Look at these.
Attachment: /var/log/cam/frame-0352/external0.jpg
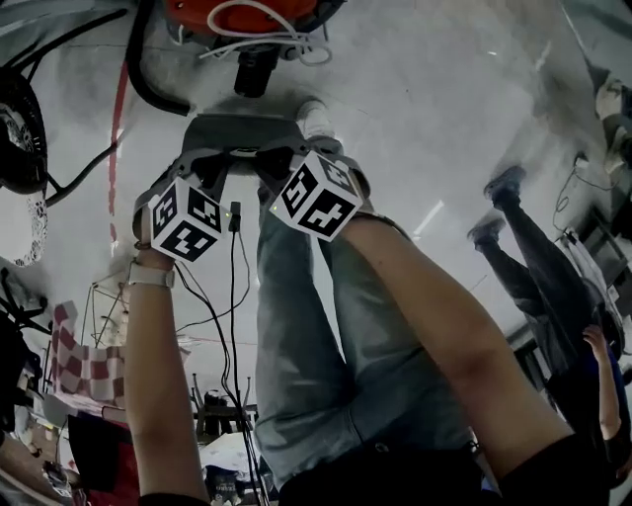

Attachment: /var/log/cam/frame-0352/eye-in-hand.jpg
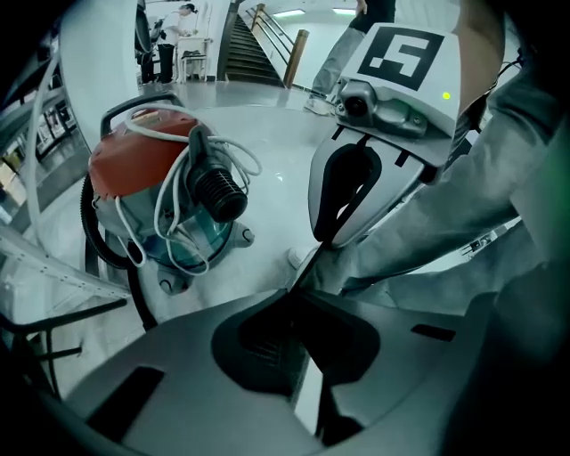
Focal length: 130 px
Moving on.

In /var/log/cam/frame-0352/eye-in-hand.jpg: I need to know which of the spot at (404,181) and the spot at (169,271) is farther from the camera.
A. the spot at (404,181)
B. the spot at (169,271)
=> B
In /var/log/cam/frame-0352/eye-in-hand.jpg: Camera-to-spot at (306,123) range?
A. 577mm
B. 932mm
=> B
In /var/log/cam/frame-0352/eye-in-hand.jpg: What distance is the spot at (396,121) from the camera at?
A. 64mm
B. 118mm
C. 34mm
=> A
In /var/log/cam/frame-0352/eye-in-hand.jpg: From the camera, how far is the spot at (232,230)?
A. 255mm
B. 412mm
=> B
